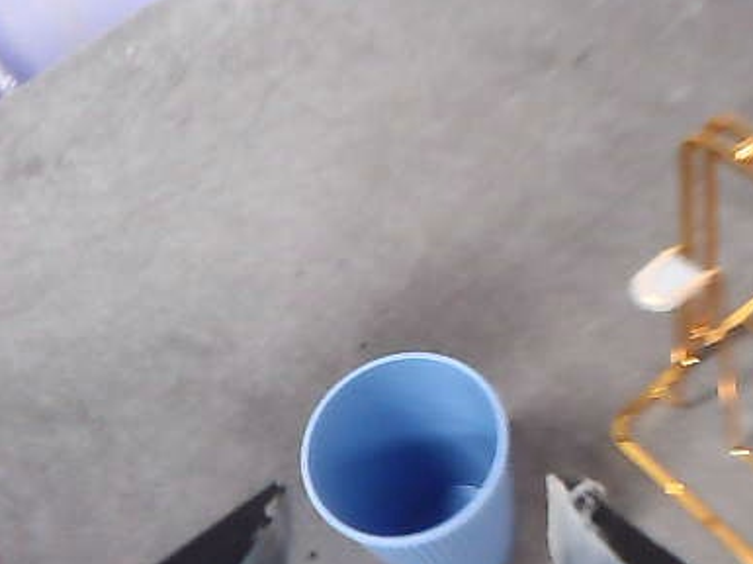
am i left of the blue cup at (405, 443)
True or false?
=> False.
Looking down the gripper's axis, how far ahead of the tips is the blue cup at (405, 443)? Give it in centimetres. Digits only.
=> 25.2
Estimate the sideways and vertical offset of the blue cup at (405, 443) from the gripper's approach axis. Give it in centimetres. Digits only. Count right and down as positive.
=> -1.4, 12.5
